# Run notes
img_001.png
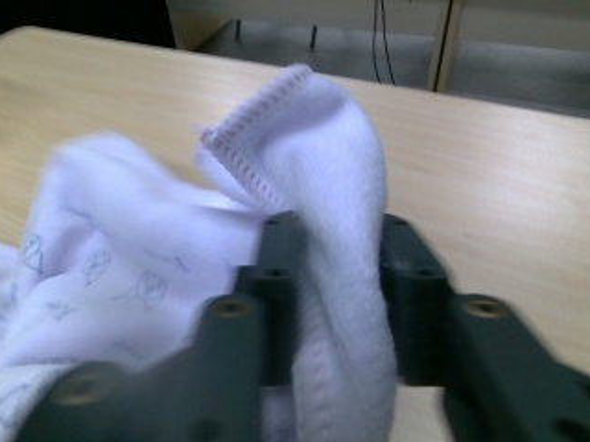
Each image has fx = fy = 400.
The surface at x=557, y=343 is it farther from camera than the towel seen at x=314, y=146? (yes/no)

yes

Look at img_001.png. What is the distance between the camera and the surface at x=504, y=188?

about 0.297 meters

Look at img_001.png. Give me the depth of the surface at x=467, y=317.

about 0.067 meters

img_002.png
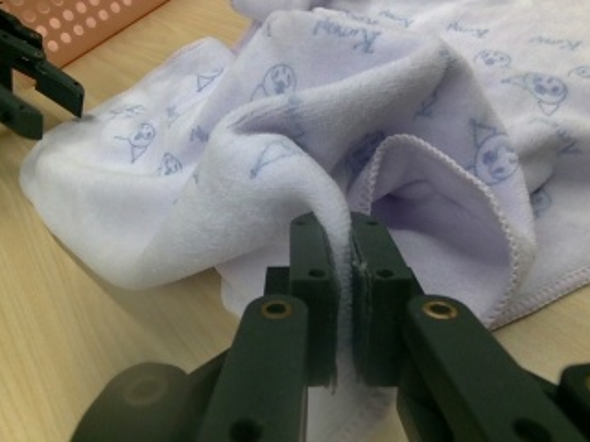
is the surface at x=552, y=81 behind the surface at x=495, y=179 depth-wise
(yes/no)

yes

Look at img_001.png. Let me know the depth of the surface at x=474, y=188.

about 0.300 meters

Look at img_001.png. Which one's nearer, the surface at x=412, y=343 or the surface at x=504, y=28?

the surface at x=412, y=343

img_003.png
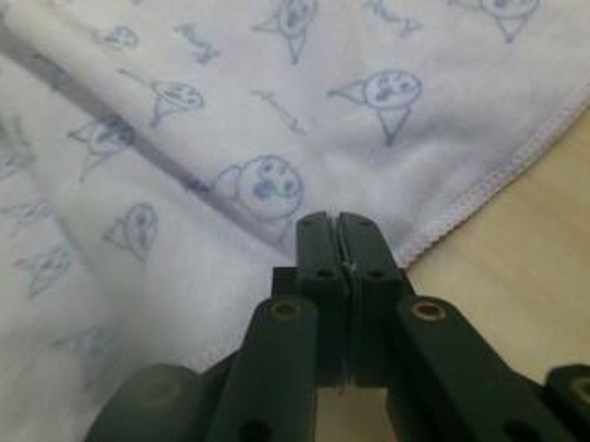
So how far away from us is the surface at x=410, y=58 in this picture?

about 0.127 meters

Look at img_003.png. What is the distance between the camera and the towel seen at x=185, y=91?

about 0.158 meters

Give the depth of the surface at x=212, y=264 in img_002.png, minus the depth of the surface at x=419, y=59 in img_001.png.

-1.509 meters

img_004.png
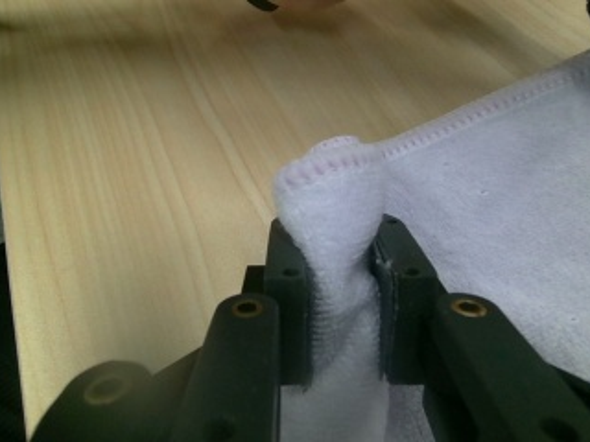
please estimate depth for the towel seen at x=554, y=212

about 0.097 meters

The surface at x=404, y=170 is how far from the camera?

about 0.116 meters

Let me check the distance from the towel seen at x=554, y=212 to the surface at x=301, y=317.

about 0.069 meters

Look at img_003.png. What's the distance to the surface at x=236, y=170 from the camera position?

about 0.127 meters

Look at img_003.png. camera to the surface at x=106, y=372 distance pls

about 0.131 meters

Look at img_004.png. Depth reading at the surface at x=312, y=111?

about 0.152 meters

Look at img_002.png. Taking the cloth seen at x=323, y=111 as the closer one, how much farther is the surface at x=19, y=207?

about 0.159 meters

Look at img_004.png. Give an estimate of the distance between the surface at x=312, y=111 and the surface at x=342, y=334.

about 0.093 meters

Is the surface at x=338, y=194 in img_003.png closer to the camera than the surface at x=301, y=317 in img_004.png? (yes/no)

no

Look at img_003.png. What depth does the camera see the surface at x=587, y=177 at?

about 0.117 meters

